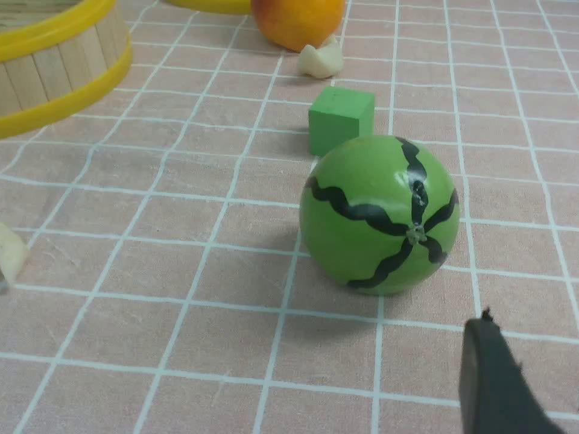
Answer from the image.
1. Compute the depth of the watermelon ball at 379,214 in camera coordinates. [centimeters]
Approximately 22.3 cm.
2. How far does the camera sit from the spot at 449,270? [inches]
Estimated at 11.1 in.
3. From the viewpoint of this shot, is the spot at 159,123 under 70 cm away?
yes
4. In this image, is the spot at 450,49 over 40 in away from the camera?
no
